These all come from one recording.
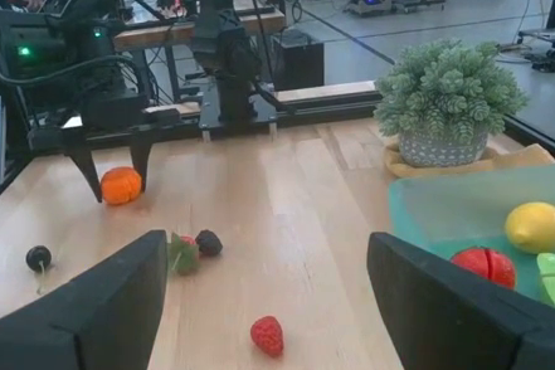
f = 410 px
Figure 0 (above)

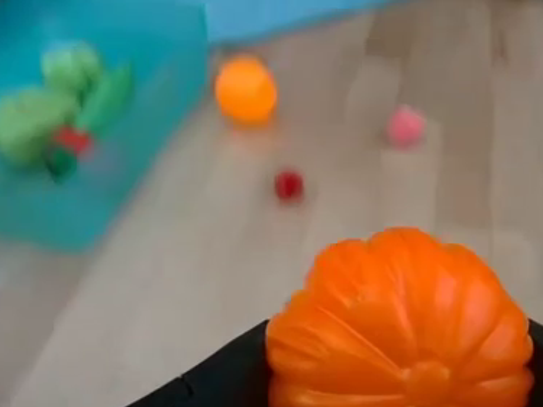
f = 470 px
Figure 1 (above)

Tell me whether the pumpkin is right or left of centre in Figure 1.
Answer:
right
